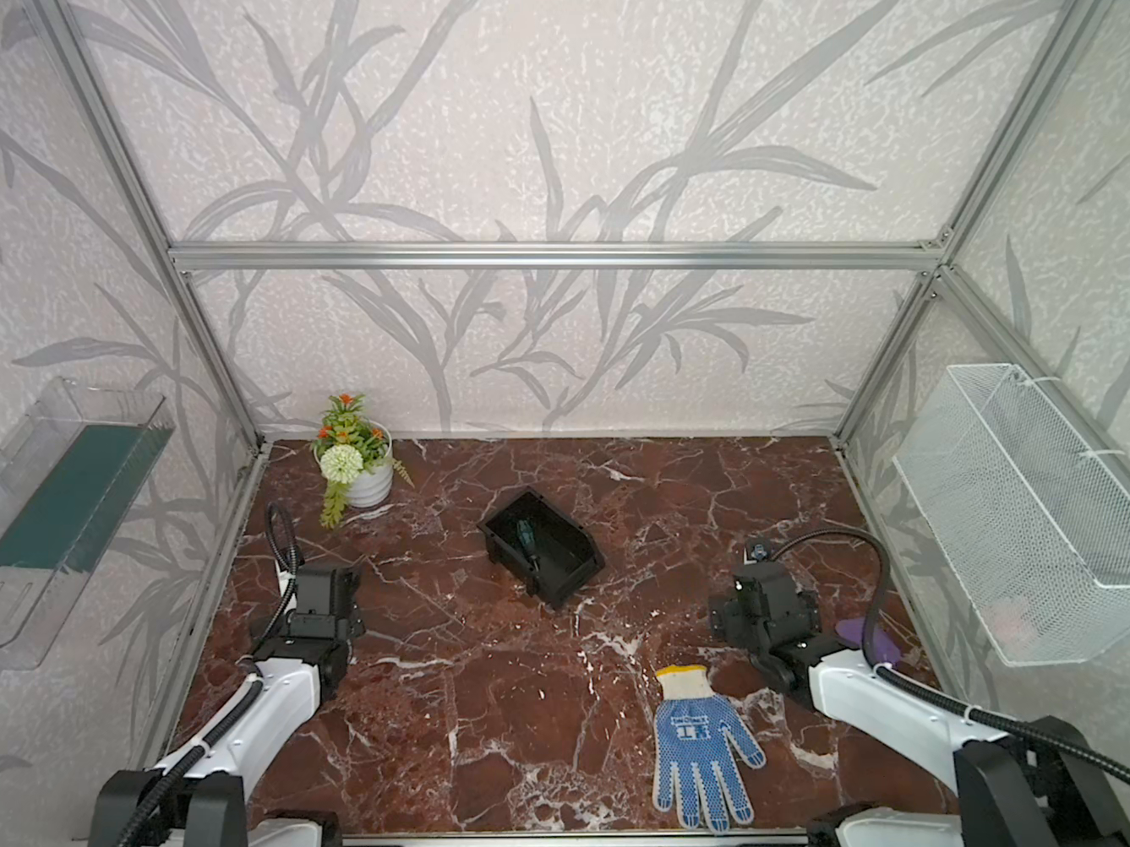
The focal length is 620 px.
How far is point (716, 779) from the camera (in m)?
0.83
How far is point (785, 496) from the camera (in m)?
1.16
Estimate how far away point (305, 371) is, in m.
1.16
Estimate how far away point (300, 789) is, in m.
0.82
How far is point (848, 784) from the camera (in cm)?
83.2
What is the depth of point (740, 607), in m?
0.74
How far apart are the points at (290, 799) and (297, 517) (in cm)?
47.9
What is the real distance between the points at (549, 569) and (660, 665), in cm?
24.9
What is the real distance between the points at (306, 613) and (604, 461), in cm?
67.3
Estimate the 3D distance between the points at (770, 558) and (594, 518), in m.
0.37
